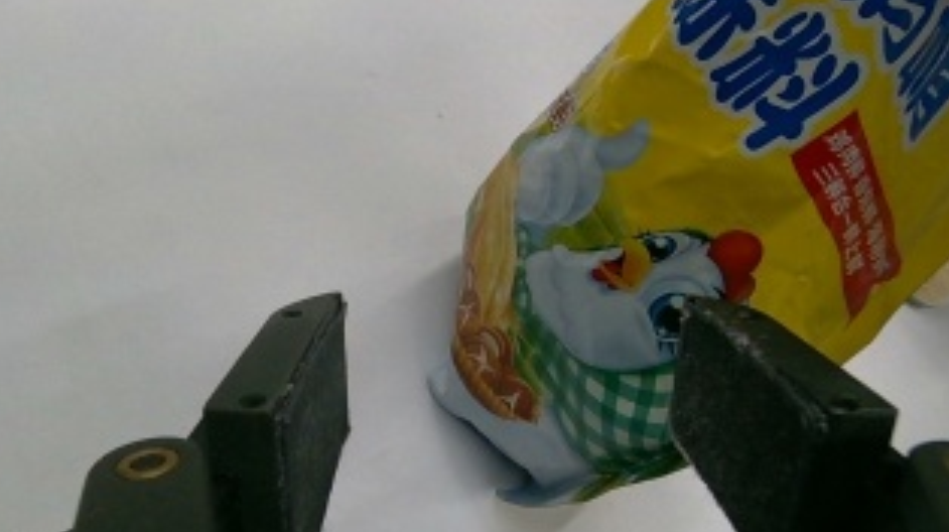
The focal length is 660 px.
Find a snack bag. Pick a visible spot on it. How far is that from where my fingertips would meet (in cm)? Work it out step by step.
Where the fingertips would meet: pixel (505, 347), depth ≈ 11.2 cm
Snack bag: pixel (787, 143), depth ≈ 11.9 cm
Ahead = object depth − fingertip depth = 11.9 − 11.2 = 0.7 cm
Right of the fingertips ≈ 5.2 cm
Down from the fingertips ≈ -3.7 cm
Total distance = √(ahead² + right² + down²) = √(0.7² + 5.2² + (-3.7)²) = 6.4 cm
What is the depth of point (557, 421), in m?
0.158
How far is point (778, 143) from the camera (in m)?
0.120
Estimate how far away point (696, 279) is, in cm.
13.1
